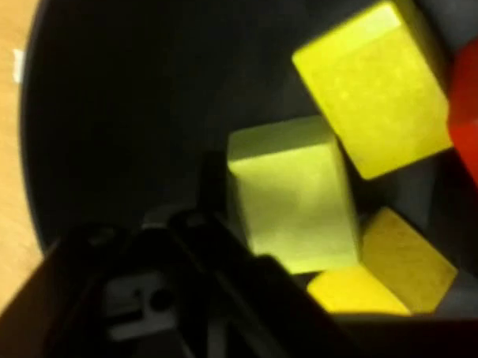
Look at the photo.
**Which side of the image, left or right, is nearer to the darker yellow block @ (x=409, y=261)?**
right

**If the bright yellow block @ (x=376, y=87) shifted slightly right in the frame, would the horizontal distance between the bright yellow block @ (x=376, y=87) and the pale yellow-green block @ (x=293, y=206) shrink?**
no

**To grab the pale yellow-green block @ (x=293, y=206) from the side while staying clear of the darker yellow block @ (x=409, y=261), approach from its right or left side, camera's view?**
left

